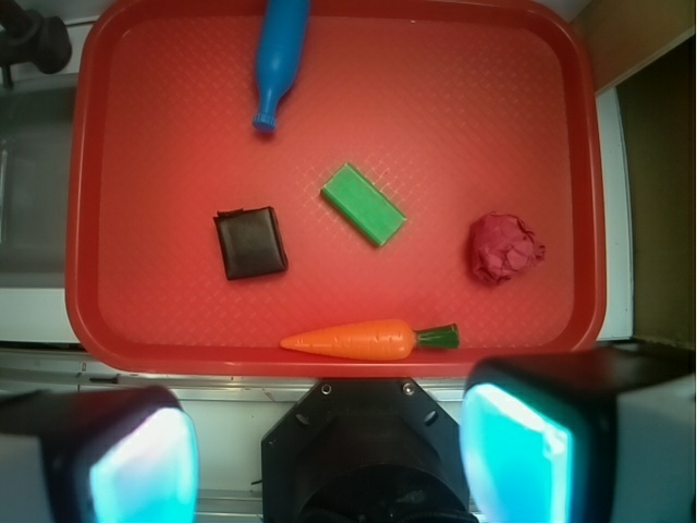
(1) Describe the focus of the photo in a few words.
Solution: Mostly sharp, slightly soft
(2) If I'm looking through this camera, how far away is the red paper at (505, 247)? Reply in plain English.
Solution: That's 23.3cm.
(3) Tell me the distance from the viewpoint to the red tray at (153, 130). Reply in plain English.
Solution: Around 26.6cm.
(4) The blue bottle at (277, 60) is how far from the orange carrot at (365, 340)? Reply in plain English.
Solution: The distance is about 20.6cm.
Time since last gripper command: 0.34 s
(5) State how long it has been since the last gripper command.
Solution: It has been 0.34 seconds since the last gripper command.
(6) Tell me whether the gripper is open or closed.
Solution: The gripper is open, with its two fingers wide apart.
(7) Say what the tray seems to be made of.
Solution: Textured plastic
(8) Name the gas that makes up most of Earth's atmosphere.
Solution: Nitrogen makes up most of Earth's atmosphere.
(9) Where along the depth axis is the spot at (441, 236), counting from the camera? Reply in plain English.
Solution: 26.9cm or so.
